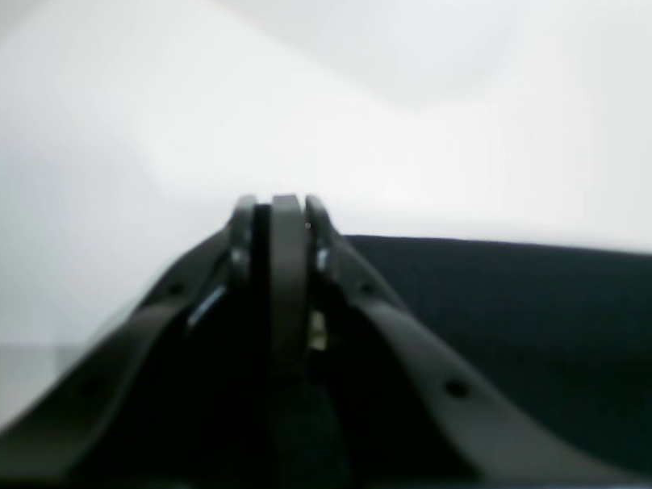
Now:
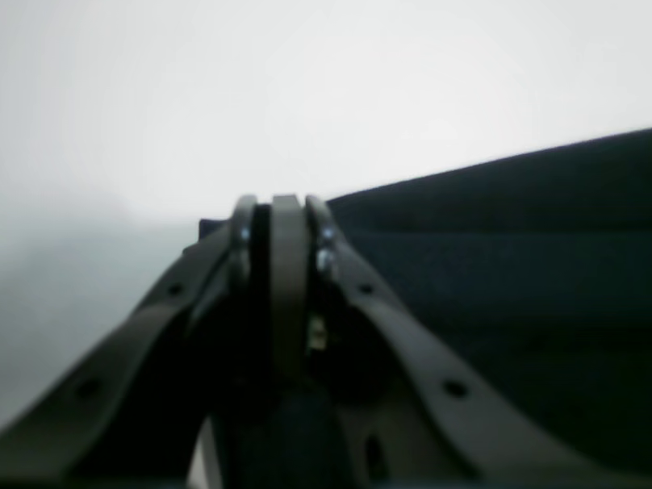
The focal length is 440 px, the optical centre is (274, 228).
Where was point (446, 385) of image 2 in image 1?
on the gripper
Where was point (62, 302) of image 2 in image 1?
out of view
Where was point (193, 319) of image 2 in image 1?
on the gripper
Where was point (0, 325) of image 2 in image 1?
out of view
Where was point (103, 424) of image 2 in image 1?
on the gripper
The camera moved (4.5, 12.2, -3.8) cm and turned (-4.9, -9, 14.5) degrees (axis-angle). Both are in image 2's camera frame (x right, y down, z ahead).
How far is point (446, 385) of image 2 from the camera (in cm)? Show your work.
Same point in image 1: it moves with the camera, so can't triangulate
Depth by eye ≈ 6.3 cm
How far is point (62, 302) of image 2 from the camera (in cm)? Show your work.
Same point in image 1: out of view, so can't triangulate
Depth by eye ≈ 21.0 cm
